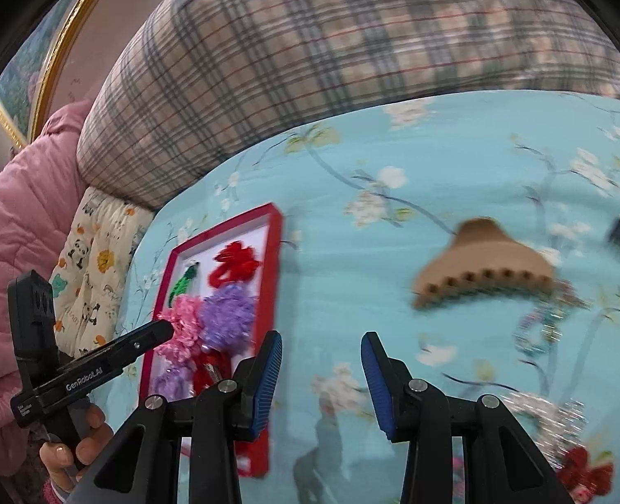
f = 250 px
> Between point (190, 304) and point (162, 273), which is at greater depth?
point (162, 273)
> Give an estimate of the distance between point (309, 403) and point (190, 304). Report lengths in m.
0.181 m
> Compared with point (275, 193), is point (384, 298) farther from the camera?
nope
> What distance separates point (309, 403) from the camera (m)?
0.178 m
